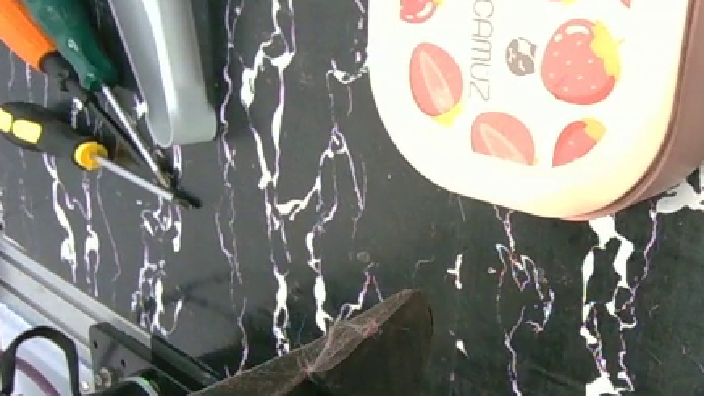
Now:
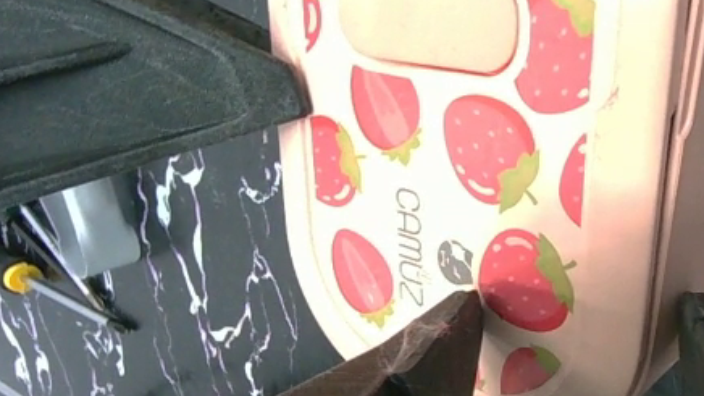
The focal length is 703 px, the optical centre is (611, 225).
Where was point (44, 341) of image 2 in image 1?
[98, 221]
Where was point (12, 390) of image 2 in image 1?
[51, 273]
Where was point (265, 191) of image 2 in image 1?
[353, 72]
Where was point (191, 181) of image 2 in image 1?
[280, 64]
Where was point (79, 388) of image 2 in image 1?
[129, 266]
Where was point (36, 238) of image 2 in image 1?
[111, 117]
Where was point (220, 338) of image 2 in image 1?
[285, 211]
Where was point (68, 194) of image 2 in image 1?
[165, 67]
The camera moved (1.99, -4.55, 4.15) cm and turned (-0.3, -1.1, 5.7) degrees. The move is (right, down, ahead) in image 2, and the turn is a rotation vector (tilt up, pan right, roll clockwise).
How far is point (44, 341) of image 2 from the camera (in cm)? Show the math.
Match in image 1: (98, 221)
Lens distortion: too large to triangulate
Depth ≈ 44.8 cm
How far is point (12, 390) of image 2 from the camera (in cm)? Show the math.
Match in image 1: (51, 273)
Lens distortion: too large to triangulate
Depth ≈ 51.0 cm
